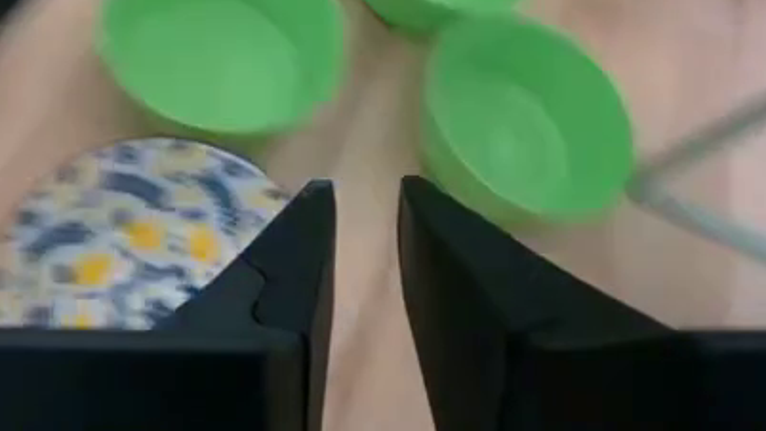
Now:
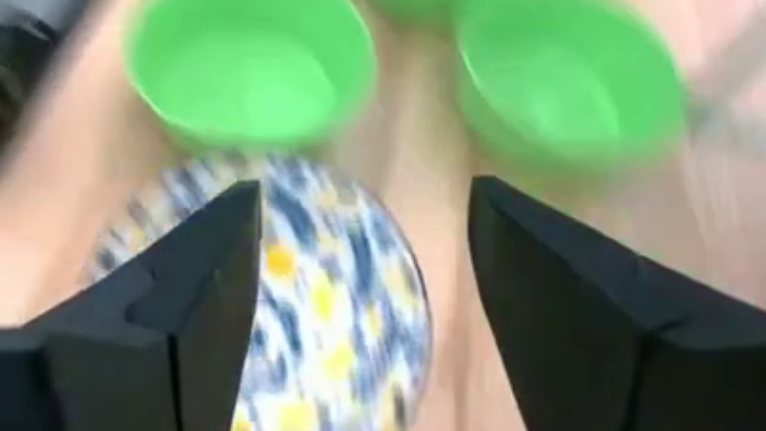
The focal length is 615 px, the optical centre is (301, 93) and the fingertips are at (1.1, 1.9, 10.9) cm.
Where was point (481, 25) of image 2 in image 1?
[457, 47]
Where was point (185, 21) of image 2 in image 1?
out of view
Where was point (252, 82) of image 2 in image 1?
[217, 60]
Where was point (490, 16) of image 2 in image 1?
[470, 40]
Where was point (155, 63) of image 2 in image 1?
[127, 16]
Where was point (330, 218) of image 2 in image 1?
[258, 217]
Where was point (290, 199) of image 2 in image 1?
[227, 191]
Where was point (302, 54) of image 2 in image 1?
[274, 40]
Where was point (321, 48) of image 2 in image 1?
[294, 38]
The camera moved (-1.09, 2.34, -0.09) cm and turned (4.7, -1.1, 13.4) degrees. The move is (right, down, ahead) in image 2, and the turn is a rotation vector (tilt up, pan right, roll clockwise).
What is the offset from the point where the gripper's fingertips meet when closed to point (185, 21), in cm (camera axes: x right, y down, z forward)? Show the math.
In image 1: out of view, so can't triangulate
Estimated depth ≈ 33.2 cm
Right of the camera = (x - centre x) · depth / focal length = (185 - 301) · 33.2 / 615 = -6.3 cm
Down from the camera = (y - centre y) · depth / focal length = (21 - 93) · 33.2 / 615 = -3.9 cm
From the fingertips = (right, down, depth) - fingertips = (-6.3, -3.9, 33.2) - (1.1, 1.9, 10.9) = (-7.4, -5.8, 22.3) cm
If I closed now, would that point be between the fingertips? no
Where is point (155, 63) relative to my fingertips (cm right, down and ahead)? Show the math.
In image 1: (127, 16)
Lens distortion: small
Corrected for the turn = (127, 16) rotated by (-4.7, 1.1, -13.4) degrees = (133, 107)
Disparity in y = 107 - 63 = 44 px
Pixels from centre = 107 - 93 = 14 px
Depth = (focal length · move down - pixels from centre · move ahead) / disparity = (615 · 2.34 - 14 · (-0.09)) / 44 = (1439.1 - (-1.26)) / 44 = 1440.36 / 44 = 32.7 cm
Right of the camera = (x - centre x) · depth / focal length = (155 - 301) · 32.7 / 615 = -7.8 cm
Down from the camera = (y - centre y) · depth / focal length = (63 - 93) · 32.7 / 615 = -1.6 cm
From the fingertips = (right, down, depth) - fingertips = (-7.8, -1.6, 32.7) - (1.1, 1.9, 10.9) = (-8.9, -3.5, 21.8) cm
If I closed now, would that point be between the fingertips? no
